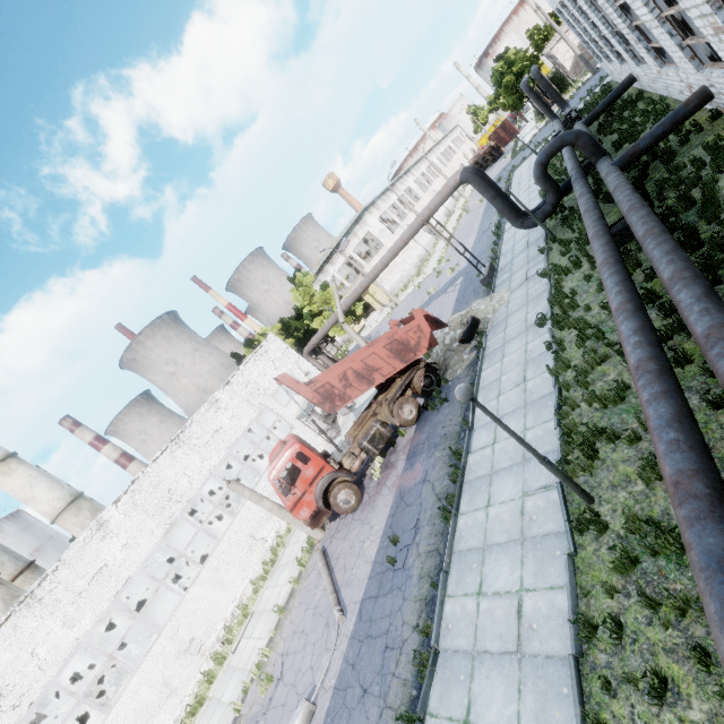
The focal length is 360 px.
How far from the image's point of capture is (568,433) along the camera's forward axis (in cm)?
801

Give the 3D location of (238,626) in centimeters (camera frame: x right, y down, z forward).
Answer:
(-552, 1178, 1614)

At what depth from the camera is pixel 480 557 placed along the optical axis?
8.02 meters

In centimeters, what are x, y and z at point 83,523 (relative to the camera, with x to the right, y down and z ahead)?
(-2322, 1342, 3014)

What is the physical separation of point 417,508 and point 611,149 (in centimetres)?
2025

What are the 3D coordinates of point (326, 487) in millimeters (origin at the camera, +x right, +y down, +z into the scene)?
(-1446, 5072, 14688)

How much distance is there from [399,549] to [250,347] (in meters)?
28.8

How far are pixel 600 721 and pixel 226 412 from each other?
20716 millimetres

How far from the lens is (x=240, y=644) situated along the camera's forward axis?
15109mm

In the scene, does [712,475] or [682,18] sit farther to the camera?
[682,18]

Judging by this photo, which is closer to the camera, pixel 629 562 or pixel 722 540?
pixel 722 540

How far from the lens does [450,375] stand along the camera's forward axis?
52.0 ft

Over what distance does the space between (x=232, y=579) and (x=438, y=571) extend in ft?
44.3

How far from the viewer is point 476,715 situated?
593cm

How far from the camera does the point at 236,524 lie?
19.2 m

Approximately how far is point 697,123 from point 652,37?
190 inches

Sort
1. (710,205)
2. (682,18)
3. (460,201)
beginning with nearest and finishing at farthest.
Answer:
(710,205)
(682,18)
(460,201)

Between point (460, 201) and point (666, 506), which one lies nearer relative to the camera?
point (666, 506)

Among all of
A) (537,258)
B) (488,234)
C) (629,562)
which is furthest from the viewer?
(488,234)

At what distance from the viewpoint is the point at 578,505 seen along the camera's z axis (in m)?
6.95

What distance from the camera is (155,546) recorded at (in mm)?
16812

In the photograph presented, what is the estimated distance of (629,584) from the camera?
5.43 m

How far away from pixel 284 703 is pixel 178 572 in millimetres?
18775
